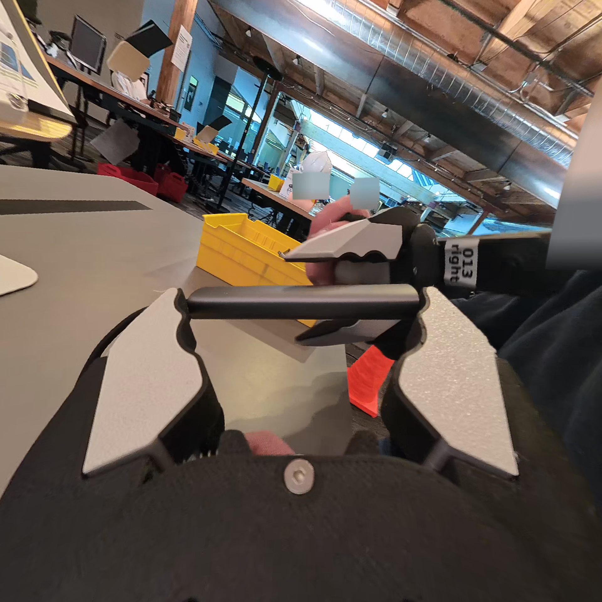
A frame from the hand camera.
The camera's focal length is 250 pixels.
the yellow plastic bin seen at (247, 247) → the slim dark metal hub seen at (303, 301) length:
36.8cm.
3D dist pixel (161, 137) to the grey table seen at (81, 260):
315.5cm.
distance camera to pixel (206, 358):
31.2cm.
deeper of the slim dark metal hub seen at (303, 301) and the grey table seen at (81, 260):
The grey table.
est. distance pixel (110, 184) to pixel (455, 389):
88.2cm.
